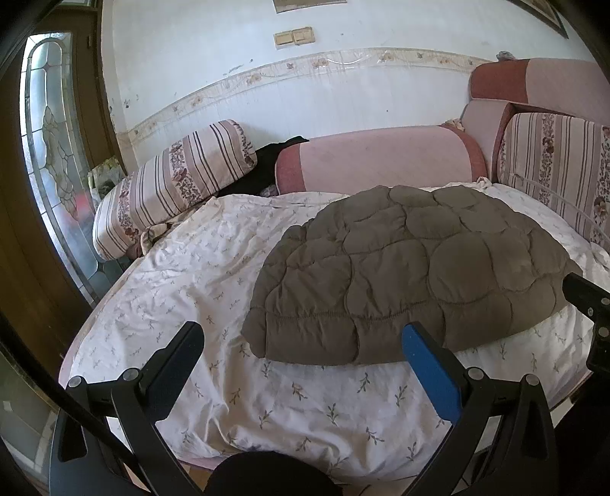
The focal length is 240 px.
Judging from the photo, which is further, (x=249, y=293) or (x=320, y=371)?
(x=249, y=293)

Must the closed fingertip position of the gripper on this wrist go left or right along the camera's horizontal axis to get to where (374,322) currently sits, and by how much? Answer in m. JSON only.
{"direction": "right", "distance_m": 0.074}

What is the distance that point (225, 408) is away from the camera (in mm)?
224

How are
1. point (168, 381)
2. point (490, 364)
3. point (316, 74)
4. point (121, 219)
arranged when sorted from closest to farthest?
point (168, 381) → point (490, 364) → point (121, 219) → point (316, 74)

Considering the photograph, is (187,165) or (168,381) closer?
(168,381)

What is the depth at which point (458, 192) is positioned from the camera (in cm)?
37.2

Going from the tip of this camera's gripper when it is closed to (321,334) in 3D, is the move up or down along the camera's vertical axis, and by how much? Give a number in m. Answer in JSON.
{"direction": "down", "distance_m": 0.048}

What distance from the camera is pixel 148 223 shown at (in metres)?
0.733

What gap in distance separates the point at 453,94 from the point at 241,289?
1.215 m

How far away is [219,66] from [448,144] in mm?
1036

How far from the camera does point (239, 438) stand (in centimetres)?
19.1

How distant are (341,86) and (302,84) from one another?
0.172 meters

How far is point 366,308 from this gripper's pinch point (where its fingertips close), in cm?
13.1

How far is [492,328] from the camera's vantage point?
0.196 meters

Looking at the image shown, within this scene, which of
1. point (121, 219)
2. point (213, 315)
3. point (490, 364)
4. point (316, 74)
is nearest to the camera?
point (490, 364)

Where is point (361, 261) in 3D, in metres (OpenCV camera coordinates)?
(0.073, 0.008, 0.291)

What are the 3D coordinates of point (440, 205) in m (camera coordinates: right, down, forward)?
(0.245, -0.088, 0.362)

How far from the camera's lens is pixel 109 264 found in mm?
851

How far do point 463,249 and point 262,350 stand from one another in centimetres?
27.8

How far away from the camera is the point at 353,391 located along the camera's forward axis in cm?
23.1

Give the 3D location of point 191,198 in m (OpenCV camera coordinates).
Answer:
(-0.403, -0.205, 0.766)

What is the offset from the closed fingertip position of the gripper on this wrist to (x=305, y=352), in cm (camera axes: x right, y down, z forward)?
(0.2, 6.9, 10.7)

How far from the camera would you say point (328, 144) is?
0.771 metres

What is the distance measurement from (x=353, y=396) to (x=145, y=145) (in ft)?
4.639

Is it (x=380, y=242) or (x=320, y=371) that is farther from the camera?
(x=380, y=242)

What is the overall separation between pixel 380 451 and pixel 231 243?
57.9 centimetres

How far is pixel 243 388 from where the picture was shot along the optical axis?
25.2 centimetres
